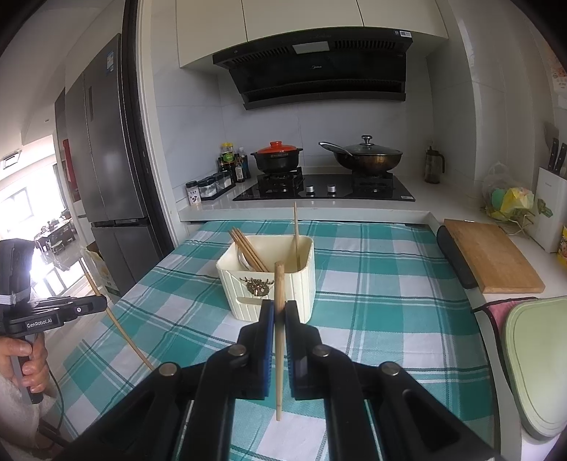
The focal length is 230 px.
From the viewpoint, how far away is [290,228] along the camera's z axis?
76.2cm

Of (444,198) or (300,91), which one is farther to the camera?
(300,91)

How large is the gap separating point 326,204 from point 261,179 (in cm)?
39.9

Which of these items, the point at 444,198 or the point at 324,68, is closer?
the point at 444,198

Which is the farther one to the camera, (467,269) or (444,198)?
(444,198)

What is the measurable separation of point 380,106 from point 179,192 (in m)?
1.139

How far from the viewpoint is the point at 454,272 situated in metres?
0.440

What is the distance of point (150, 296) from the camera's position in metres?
0.502

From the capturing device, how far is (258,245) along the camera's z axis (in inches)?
18.53

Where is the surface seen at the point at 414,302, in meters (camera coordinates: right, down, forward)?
(0.272, 0.143, 0.391)

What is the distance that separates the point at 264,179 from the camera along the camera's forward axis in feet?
3.436

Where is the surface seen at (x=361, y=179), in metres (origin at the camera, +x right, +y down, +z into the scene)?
(0.333, -0.224, 0.906)

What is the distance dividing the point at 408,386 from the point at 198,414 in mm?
62

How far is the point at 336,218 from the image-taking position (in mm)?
765

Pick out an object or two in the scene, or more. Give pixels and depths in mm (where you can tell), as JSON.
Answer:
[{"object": "hob", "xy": [326, 187]}, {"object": "single pale stick", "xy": [296, 231]}, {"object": "wooden cutting board", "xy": [493, 257]}, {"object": "lidded wok", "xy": [365, 156], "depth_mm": 806}, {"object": "paler chopstick", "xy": [279, 322]}, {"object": "orange lid", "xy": [278, 149], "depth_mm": 983}]

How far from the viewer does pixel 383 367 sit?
2.35 inches

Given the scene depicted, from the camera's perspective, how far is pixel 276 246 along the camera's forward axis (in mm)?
464

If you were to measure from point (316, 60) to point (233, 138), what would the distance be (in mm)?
719
